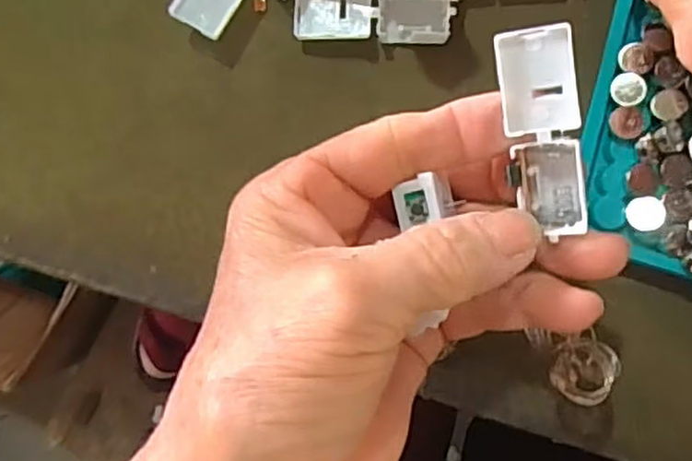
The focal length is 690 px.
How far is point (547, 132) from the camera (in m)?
0.179
